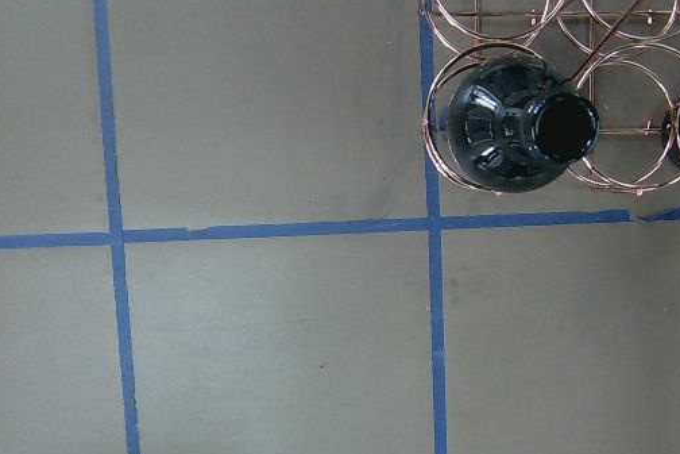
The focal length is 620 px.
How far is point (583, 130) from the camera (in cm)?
23.2
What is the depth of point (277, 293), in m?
0.487
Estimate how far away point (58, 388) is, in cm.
48.9
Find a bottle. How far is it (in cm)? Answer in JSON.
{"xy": [521, 124], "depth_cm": 24.5}
